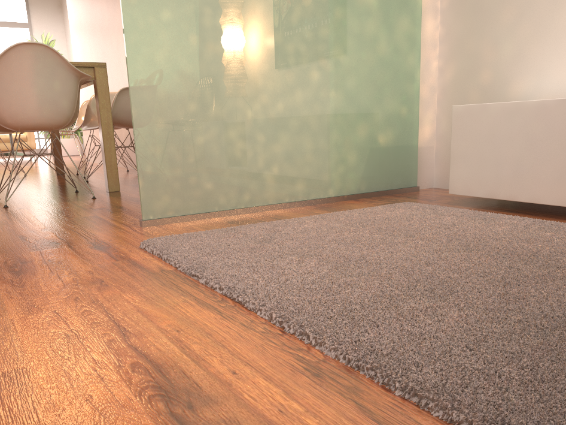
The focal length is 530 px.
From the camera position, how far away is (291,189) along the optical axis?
255cm

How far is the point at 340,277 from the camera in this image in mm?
1283

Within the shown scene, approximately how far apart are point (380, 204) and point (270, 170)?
0.56 metres

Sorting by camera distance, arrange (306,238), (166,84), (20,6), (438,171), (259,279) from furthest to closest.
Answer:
(20,6) > (438,171) > (166,84) > (306,238) > (259,279)

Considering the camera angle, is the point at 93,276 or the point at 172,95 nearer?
the point at 93,276

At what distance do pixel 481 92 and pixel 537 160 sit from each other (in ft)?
2.74

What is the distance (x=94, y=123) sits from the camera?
13.9 feet

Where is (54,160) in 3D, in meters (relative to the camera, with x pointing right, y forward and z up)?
(-2.22, 5.17, 0.50)

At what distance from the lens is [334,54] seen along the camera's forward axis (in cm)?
259

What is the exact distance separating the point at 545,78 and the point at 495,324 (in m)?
1.93

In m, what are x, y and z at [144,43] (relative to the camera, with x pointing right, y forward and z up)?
(-0.54, 2.11, 0.65)

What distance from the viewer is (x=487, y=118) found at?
2247 millimetres

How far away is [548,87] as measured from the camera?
2491mm

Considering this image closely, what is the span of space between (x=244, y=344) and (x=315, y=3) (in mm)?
1967

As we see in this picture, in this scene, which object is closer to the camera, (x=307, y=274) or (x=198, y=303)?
(x=198, y=303)

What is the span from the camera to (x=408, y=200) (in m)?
2.65

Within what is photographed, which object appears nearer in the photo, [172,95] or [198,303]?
[198,303]

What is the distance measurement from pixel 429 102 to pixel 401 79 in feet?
0.95

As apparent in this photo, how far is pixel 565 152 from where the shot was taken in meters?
1.98

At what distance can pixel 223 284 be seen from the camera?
1.26m

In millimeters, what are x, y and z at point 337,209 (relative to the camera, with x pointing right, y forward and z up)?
(250, 2452, 12)

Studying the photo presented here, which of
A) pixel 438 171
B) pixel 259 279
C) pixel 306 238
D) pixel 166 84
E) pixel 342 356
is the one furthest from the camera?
pixel 438 171

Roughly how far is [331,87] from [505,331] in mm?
1883
